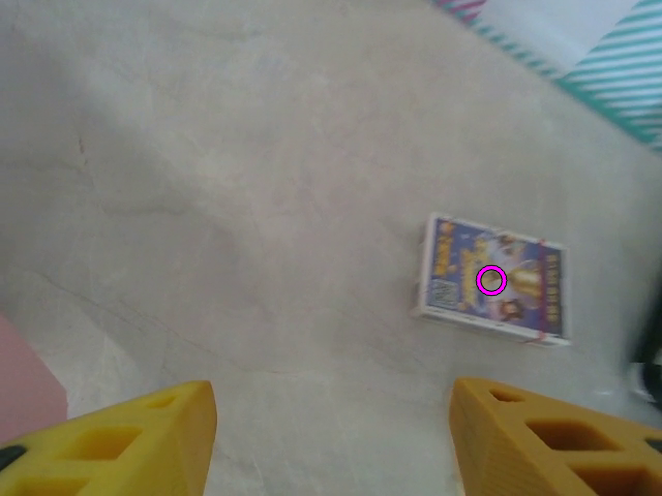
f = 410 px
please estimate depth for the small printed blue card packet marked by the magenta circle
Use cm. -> 22.6 cm
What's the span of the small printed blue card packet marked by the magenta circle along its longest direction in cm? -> 8.7 cm
